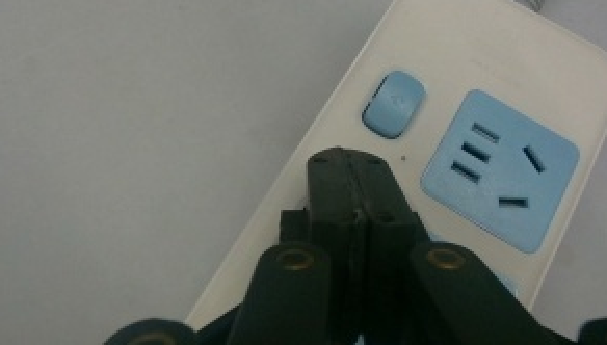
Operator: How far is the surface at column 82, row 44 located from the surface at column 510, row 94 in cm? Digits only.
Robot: 13.5
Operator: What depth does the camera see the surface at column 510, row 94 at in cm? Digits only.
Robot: 12.2
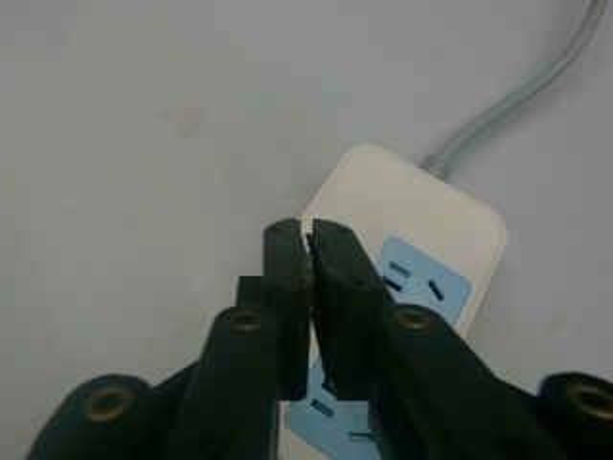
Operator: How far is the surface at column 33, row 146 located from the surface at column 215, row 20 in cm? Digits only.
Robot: 11.8
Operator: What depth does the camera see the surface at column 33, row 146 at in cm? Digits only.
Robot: 18.6
